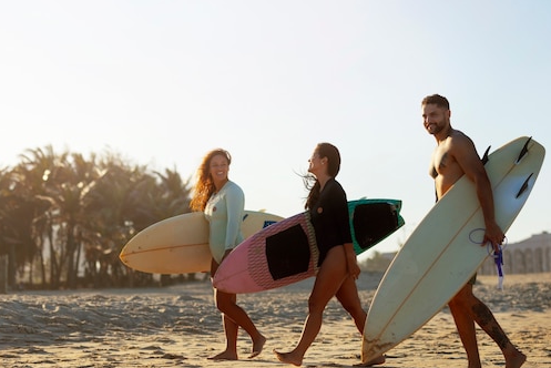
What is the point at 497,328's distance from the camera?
14.9 feet

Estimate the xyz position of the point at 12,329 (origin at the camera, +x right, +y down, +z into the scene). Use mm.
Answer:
(-2689, 1493, 8155)

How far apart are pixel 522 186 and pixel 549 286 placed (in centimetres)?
2104

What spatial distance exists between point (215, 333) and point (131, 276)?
78.7 feet

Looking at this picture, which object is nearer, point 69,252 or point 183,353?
point 183,353

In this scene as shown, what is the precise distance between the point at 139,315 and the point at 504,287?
59.9 ft

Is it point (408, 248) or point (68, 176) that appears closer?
point (408, 248)

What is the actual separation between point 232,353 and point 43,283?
29444 millimetres

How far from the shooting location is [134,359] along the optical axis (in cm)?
622

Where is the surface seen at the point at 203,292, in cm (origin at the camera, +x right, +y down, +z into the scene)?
(-247, 371, 2730)

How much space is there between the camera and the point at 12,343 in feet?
24.6

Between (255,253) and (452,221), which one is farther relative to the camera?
(255,253)

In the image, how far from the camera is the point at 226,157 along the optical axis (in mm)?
6373

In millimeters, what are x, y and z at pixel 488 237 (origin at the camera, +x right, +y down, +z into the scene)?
(1240, 313, 4624)

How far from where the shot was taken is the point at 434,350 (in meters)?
6.80

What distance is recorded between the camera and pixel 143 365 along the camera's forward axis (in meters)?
5.81

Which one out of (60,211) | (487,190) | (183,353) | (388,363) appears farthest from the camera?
(60,211)

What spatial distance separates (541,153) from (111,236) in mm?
27920

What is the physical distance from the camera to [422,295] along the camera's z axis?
470cm

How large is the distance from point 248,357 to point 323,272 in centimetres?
143

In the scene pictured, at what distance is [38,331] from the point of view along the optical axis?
27.1ft

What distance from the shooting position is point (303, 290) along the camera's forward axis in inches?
1017

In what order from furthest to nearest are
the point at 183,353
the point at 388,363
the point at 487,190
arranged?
the point at 183,353 → the point at 388,363 → the point at 487,190
